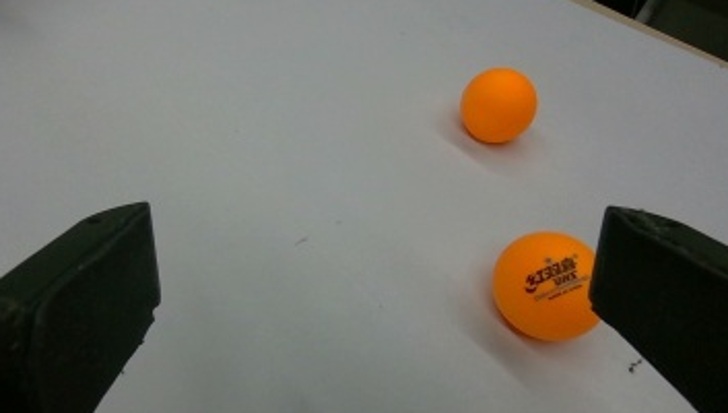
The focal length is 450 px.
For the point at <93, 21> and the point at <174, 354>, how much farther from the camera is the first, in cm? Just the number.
11.4
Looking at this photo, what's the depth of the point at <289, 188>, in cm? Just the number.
20.6
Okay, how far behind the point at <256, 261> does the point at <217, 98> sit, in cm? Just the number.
6.0
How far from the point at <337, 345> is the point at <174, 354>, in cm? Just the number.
5.6
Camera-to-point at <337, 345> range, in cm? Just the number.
16.2
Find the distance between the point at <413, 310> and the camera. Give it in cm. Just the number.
17.8
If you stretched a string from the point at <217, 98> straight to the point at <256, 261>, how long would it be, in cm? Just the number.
10.7
